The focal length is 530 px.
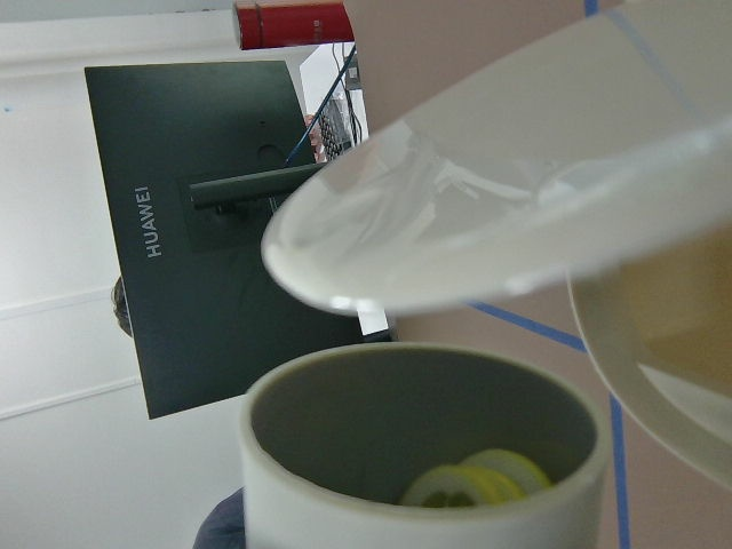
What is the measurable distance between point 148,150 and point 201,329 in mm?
280

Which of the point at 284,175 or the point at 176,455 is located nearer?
the point at 284,175

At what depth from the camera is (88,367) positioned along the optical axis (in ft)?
7.748

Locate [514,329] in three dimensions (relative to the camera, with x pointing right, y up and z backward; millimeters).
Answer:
(129, -50, -465)

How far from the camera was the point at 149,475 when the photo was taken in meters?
2.492

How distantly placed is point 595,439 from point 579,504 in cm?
3.2

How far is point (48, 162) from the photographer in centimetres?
223.2

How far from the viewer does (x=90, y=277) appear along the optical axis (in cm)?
233.2

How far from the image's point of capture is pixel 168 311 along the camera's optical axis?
2.387 ft

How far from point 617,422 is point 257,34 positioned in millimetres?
666

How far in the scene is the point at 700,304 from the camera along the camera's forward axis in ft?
0.610

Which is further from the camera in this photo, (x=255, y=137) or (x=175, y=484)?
(x=175, y=484)

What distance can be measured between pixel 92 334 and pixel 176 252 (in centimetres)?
189.4

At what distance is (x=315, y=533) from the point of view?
9.2 cm

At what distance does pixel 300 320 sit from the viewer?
781 millimetres

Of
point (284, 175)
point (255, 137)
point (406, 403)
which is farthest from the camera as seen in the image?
point (255, 137)

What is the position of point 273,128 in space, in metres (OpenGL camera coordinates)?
(-0.151, 0.234, -0.857)

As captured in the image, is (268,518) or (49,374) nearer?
(268,518)

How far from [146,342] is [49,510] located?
86.87 inches

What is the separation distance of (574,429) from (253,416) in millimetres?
85

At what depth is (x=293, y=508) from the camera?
0.307 ft

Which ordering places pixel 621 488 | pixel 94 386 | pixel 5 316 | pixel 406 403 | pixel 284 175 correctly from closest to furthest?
pixel 406 403 < pixel 621 488 < pixel 284 175 < pixel 5 316 < pixel 94 386

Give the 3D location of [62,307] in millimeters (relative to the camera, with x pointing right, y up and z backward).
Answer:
(-1330, -150, -2303)
